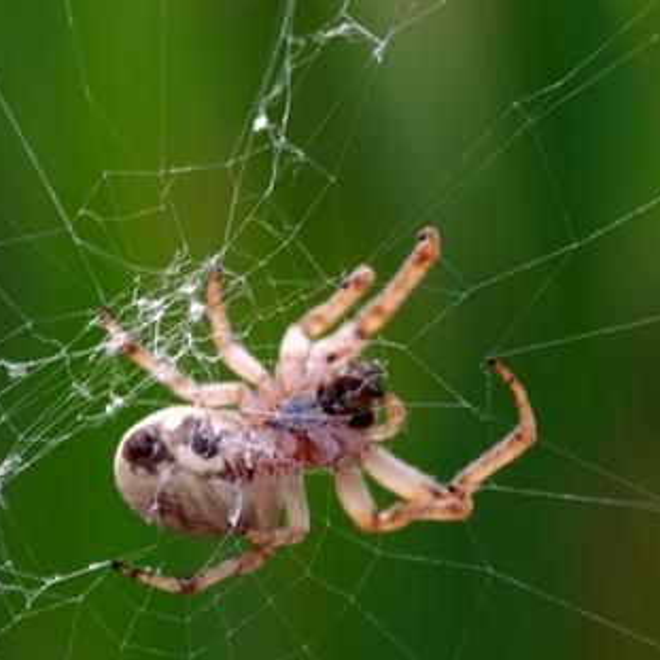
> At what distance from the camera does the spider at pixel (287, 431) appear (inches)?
3.1
